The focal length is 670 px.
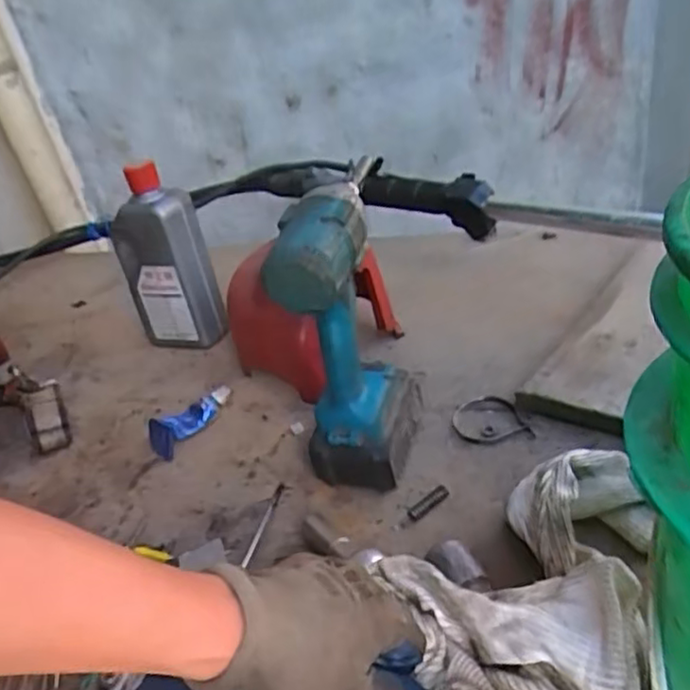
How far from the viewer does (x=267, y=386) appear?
728mm

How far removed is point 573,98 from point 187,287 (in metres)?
0.747

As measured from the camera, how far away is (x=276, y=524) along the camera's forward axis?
0.573m

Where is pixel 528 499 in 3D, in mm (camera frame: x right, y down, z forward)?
(135, 113, 490)

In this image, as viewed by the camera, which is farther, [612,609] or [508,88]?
[508,88]

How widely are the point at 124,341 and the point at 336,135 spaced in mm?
580

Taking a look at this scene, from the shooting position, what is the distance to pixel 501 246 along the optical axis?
897 mm

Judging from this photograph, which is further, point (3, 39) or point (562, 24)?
point (3, 39)

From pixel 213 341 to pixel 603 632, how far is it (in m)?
0.590

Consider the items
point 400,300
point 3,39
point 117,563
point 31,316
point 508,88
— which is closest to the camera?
point 117,563

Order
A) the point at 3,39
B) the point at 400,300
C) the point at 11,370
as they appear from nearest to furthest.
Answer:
the point at 11,370 < the point at 400,300 < the point at 3,39

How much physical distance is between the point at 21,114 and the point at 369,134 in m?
0.714

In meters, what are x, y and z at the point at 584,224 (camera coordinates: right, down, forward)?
(0.235, -0.118, 0.655)

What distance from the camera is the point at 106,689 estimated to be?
0.467 metres

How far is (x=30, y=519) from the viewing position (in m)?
0.316

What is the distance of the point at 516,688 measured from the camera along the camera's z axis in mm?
367

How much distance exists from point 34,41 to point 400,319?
1.131 m

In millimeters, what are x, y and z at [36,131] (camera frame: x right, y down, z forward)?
(-630, -435, 1365)

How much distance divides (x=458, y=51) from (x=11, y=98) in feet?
2.875

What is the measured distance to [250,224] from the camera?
1428 millimetres

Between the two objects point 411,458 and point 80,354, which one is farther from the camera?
point 80,354

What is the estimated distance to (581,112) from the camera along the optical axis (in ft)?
3.715

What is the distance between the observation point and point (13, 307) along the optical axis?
3.508 ft
